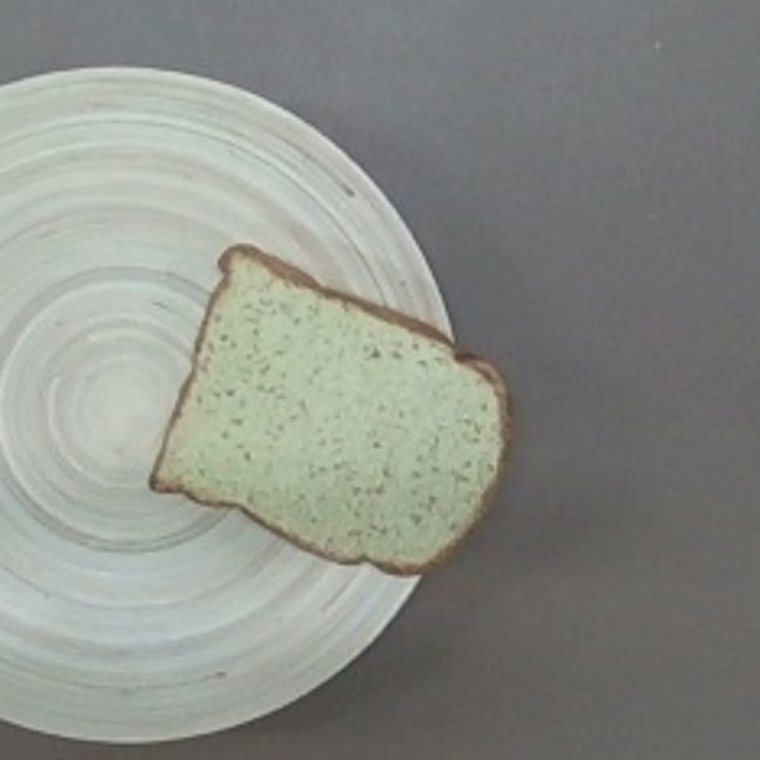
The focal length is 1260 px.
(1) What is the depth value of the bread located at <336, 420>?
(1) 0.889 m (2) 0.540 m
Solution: 2
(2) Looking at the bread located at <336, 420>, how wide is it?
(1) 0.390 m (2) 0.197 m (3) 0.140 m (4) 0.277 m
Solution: 3
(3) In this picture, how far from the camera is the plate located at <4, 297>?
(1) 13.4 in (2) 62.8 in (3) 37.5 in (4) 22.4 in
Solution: 4
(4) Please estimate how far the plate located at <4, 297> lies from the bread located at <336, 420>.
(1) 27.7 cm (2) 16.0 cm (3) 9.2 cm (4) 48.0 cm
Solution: 2
